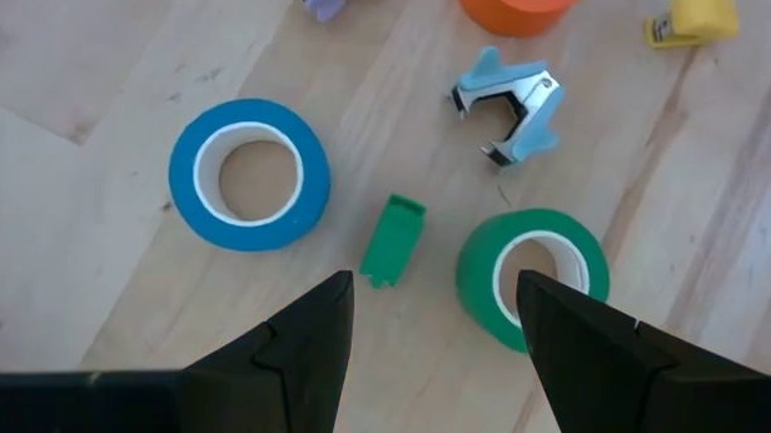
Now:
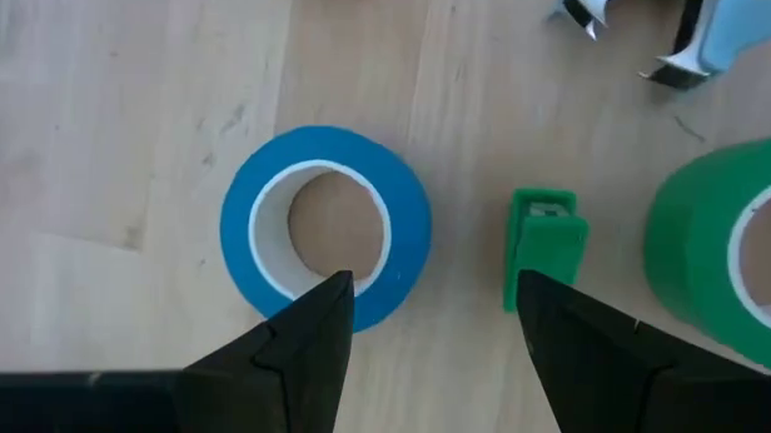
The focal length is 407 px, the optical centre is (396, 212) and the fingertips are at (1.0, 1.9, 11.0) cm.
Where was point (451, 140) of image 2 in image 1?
[361, 149]
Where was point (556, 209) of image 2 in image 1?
[410, 212]
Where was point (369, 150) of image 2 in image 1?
[306, 131]
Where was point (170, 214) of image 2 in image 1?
[123, 127]
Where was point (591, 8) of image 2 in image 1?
[464, 101]
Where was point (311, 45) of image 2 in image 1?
[287, 48]
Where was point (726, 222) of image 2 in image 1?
[499, 247]
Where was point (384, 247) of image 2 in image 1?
[293, 197]
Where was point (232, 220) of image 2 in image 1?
[186, 146]
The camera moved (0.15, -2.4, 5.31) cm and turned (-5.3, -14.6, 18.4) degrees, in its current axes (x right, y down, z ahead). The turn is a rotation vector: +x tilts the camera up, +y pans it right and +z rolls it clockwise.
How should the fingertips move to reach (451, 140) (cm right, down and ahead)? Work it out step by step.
Match in image 1: (361, 149)
Lens distortion: small
With the camera's turn undone = (361, 149) rotated by (5.3, 14.6, -18.4) degrees = (439, 108)
Disparity in y = 108 - 140 = -32 px
Pixels from centre = 108 - 212 = -104 px
Depth = (focal length * move down - pixels from centre * move ahead) / disparity = (407 * (-2.4) - (-104) * 5.31) / (-32) = (-976.8 - (-552.24)) / (-32) = -424.56 / (-32) = 13.3 cm
Right of the camera = (x - centre x) * depth / focal length = (451 - 396) * 13.3 / 407 = 1.8 cm
Down from the camera = (y - centre y) * depth / focal length = (140 - 212) * 13.3 / 407 = -2.4 cm
Offset = (right, down, depth) - fingertips = (1.8, -2.4, 13.3) - (1.0, 1.9, 11.0) = (0.8, -4.3, 2.3) cm
Would the fingertips close on that exact spot? no
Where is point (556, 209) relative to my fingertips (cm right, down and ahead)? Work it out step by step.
Match in image 1: (410, 212)
Lens distortion: small
With the camera's turn undone = (410, 212) rotated by (5.3, 14.6, -18.4) degrees = (509, 152)
Disparity in y = 152 - 209 = -57 px
Pixels from centre = 152 - 212 = -60 px
Depth = (focal length * move down - pixels from centre * move ahead) / disparity = (407 * (-2.4) - (-60) * 5.31) / (-57) = (-976.8 - (-318.6)) / (-57) = -658.2 / (-57) = 11.5 cm
Right of the camera = (x - centre x) * depth / focal length = (556 - 396) * 11.5 / 407 = 4.5 cm
Down from the camera = (y - centre y) * depth / focal length = (209 - 212) * 11.5 / 407 = -0.1 cm
Offset = (right, down, depth) - fingertips = (4.5, -0.1, 11.5) - (1.0, 1.9, 11.0) = (3.5, -2.0, 0.5) cm
Would the fingertips close on that exact spot? maybe
